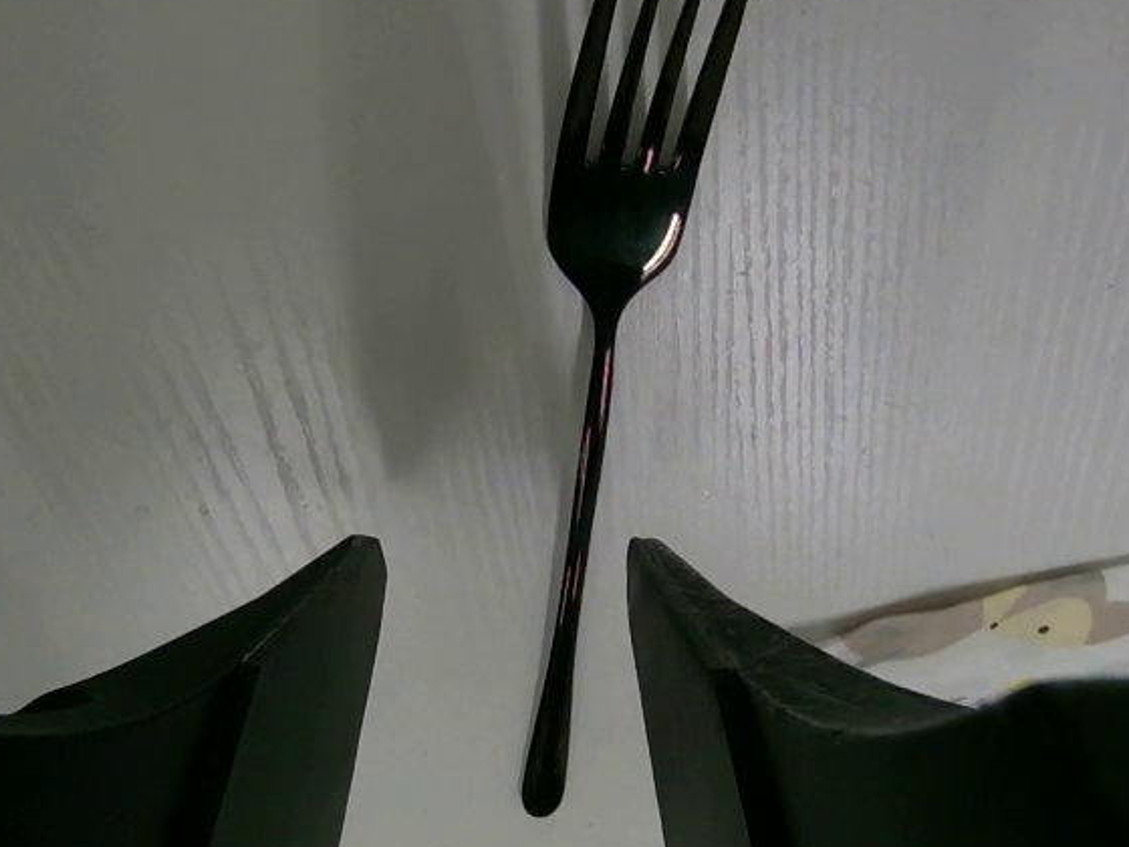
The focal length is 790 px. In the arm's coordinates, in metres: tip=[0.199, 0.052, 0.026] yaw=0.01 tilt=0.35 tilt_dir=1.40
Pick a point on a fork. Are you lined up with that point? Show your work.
Fork: pixel (615, 216)
Spot straight below the gripper: (496, 502)
Offset right in the image ≈ 0.022 m
Offset up in the image ≈ 0.059 m
Image right, in the arm's axes = (cos(yaw), sin(yaw)) = (cos(0.01), sin(0.01)) = (1.000, 0.010)
Image up, in the arm's axes = (-sin(yaw), cos(yaw)) = (-0.010, 1.000)
Move = offset right × image right + offset up × image up = 0.022 × (1.000, 0.010) + 0.059 × (-0.010, 1.000) = (0.021, 0.059) m
Target = tip + move = (0.199, 0.052) + (0.021, 0.059) = (0.220, 0.111) m
Distance to move = √(0.021² + 0.059²) = 0.063 m
Lined up (within 0.02 m)? 0.063 ≥ 0.02, so no
